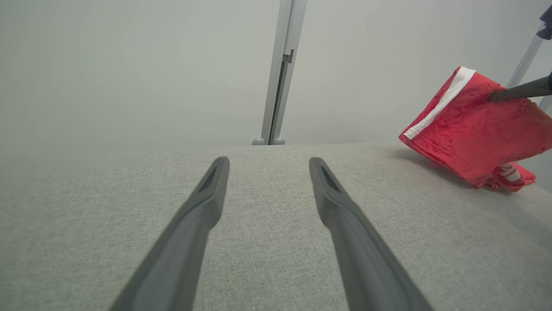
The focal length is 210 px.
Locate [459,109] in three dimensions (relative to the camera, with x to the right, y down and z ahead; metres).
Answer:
(0.291, -0.061, 0.327)

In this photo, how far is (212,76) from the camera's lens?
53.3 cm

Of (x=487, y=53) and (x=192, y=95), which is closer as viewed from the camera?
(x=192, y=95)

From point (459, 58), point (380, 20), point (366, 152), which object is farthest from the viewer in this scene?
point (459, 58)

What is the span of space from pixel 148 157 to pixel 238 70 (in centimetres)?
34.8

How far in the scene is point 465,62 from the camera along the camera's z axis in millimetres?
771

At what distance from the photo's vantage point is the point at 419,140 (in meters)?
0.366

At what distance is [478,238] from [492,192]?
15.6cm

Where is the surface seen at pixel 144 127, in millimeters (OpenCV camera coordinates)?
(-337, -55, 544)

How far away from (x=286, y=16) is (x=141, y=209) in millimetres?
528

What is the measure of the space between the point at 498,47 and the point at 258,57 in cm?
97.1

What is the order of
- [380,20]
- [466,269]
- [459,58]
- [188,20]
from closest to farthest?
1. [466,269]
2. [188,20]
3. [380,20]
4. [459,58]

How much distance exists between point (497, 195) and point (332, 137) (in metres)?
0.479

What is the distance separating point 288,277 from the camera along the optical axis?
6.05 inches

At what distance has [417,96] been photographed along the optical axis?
785 mm

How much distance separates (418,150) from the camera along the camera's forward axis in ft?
1.198

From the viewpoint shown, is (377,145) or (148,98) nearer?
(377,145)

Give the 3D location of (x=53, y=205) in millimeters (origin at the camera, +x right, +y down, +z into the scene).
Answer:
(-202, 52, 184)

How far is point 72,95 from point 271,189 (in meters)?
0.532

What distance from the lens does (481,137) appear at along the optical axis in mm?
309

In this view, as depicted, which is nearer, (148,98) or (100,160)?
(100,160)

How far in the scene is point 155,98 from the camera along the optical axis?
51.9 cm

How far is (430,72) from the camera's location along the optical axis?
74.7cm
